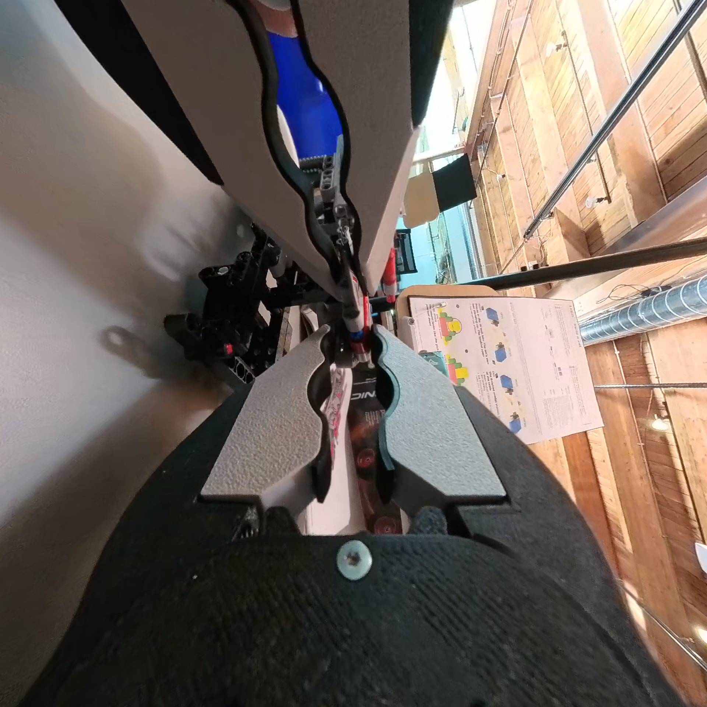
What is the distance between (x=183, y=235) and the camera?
0.13 meters

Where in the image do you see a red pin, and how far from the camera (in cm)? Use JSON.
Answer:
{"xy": [357, 340], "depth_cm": 12.8}

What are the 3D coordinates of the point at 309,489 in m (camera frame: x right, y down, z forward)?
(-0.011, 0.033, 0.072)

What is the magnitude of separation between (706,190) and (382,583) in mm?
2490

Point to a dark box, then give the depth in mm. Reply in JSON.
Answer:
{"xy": [367, 424], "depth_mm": 386}

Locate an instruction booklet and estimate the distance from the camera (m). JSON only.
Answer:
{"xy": [336, 405], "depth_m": 0.323}

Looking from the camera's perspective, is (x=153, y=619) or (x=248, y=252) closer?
(x=153, y=619)

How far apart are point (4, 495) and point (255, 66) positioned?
0.11 metres

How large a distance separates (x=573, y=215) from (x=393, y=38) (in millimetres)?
5486

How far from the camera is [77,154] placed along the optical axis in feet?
0.30

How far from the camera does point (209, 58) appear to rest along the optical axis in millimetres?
72

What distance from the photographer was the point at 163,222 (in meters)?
0.12

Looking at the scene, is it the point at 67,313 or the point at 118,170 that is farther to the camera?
the point at 118,170

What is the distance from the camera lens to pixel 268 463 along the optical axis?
0.07m

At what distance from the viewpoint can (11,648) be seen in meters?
0.06

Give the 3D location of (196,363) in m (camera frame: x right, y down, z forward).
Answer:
(-0.068, 0.004, 0.129)

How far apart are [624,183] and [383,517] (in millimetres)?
4192

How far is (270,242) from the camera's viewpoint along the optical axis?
149 millimetres

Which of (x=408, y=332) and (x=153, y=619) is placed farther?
(x=408, y=332)

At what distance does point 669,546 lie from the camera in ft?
11.43
